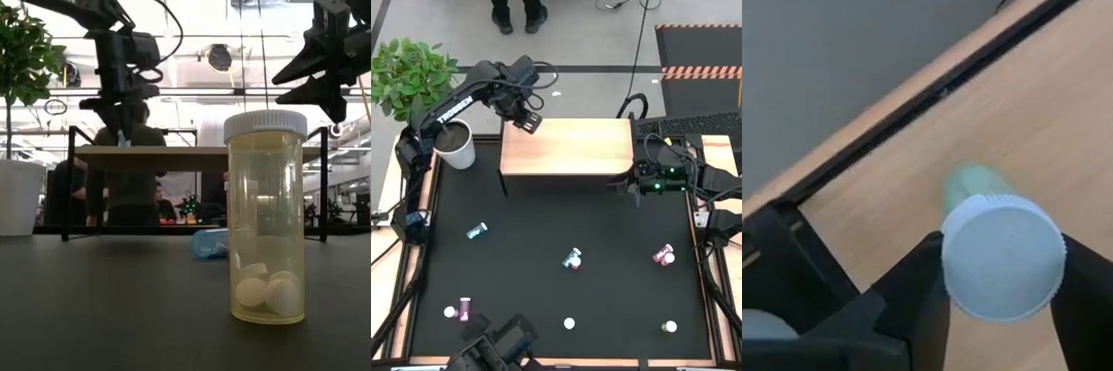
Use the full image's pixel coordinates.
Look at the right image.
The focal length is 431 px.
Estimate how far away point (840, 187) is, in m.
0.151
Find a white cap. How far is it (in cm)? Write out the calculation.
Position in the image: (993, 258)
Opposite edges: (1003, 195), (1003, 321)
Apparent size = 321 − 195 = 126 px
Actual size ≈ 2.5 cm
Depth = focal length × actual size / apparent size = 431 × 2.5 / 126 = 8.6 cm
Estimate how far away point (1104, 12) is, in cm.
14.3
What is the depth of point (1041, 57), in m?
0.145
